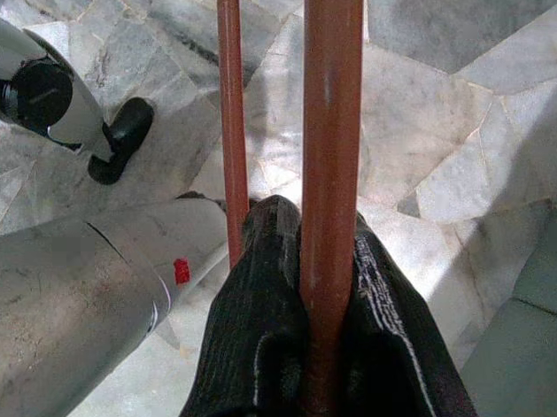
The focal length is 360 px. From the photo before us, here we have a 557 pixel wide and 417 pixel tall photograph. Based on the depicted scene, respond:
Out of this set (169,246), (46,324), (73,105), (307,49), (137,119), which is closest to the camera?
(307,49)

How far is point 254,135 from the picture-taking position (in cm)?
72.2

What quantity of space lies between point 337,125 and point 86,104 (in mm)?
496

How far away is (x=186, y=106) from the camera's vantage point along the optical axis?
71.6 cm

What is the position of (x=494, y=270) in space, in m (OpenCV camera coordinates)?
(0.448, 0.129, 0.745)

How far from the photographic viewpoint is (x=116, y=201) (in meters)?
0.720

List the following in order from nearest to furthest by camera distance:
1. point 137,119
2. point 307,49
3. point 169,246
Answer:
1. point 307,49
2. point 169,246
3. point 137,119

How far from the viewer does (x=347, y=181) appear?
62 mm

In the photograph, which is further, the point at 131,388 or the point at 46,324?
the point at 131,388

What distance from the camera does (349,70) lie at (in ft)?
0.198

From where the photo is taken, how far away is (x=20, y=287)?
133 millimetres

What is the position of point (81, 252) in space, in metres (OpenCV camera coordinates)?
(-0.089, 0.020, 0.162)

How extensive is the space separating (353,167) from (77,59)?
824 mm

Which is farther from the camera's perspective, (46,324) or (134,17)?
(134,17)

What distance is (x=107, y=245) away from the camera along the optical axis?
175 mm

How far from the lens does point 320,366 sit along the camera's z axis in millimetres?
63

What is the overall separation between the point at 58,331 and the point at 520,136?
33.82 inches

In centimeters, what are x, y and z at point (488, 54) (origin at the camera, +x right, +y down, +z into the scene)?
(42.9, -31.5, 73.1)

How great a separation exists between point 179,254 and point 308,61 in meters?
0.175

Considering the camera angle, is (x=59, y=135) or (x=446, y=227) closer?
(x=59, y=135)

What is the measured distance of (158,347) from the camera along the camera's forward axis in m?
0.723

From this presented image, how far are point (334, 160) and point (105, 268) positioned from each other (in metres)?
0.140

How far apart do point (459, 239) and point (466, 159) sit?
16.5cm
